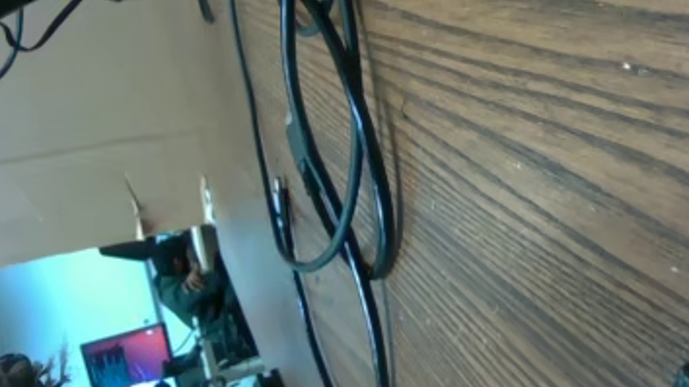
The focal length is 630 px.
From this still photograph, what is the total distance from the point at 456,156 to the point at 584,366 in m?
0.057

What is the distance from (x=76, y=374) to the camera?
3907 millimetres

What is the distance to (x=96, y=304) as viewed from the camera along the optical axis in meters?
4.023

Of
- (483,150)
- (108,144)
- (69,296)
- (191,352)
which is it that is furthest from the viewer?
(69,296)

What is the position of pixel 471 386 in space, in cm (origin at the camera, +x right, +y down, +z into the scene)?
(3.5, 5.3, 17.5)

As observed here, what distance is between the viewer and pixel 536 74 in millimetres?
116

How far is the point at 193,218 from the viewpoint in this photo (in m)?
1.043

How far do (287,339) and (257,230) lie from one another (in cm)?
8.6

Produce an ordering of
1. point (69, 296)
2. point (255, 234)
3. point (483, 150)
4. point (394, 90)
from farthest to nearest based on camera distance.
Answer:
point (69, 296), point (255, 234), point (394, 90), point (483, 150)

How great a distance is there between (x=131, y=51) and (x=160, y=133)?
130 mm

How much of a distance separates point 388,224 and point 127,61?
0.824 m

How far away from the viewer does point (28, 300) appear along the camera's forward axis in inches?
162.00

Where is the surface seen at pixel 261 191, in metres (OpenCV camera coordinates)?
(-0.057, -0.002, 0.446)

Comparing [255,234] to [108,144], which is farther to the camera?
[108,144]

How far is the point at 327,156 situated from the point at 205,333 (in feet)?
11.767

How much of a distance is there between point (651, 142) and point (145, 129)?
0.950 meters

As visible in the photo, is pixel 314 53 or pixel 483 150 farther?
pixel 314 53

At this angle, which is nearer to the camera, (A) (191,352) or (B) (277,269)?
(B) (277,269)

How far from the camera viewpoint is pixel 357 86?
20.2 centimetres

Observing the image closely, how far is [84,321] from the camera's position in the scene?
13.134 feet

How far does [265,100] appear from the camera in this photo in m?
0.371

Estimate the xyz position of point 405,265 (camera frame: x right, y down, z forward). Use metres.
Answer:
(0.020, 0.023, 0.203)

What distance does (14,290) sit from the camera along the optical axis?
4.101 m
